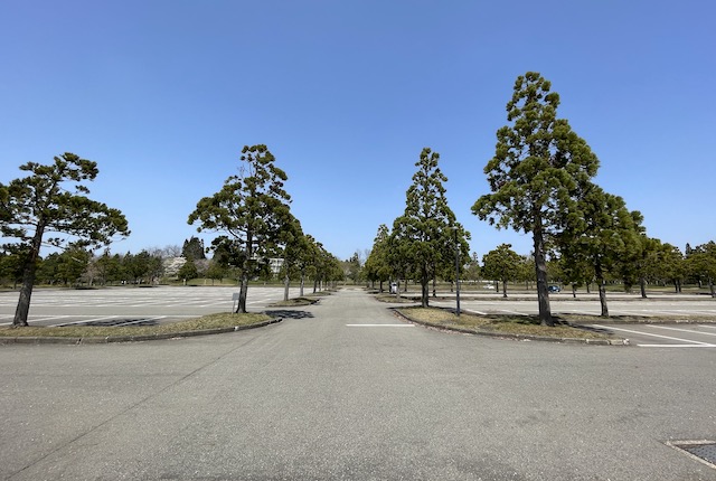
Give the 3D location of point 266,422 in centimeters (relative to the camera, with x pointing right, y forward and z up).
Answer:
(-114, 409, -228)

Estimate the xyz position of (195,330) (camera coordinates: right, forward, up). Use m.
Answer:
(-5.40, 10.82, -2.99)

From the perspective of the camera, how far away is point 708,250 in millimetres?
44938

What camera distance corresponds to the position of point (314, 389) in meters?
5.37

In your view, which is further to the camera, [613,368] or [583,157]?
[583,157]

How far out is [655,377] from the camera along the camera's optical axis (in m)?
6.27

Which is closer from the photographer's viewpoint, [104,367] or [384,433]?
[384,433]

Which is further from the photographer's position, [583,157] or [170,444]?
[583,157]

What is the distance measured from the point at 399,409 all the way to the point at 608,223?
39.3 ft

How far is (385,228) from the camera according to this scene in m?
45.5

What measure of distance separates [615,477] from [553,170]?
11.2 meters

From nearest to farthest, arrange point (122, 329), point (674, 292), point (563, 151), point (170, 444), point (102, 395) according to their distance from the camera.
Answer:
point (170, 444), point (102, 395), point (122, 329), point (563, 151), point (674, 292)

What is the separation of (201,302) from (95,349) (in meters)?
19.2

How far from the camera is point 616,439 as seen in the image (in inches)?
147

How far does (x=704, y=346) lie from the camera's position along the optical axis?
9.79 meters

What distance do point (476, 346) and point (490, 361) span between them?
1.97 m

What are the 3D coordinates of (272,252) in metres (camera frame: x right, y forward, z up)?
(-4.01, 15.27, -0.55)

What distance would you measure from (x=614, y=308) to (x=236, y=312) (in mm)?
26512

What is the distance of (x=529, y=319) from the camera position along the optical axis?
14422mm

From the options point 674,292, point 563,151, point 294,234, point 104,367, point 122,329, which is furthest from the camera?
point 674,292

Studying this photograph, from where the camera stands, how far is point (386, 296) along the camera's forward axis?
38.1 m

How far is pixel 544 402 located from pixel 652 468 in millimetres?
1797

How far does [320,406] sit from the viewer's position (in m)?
4.63
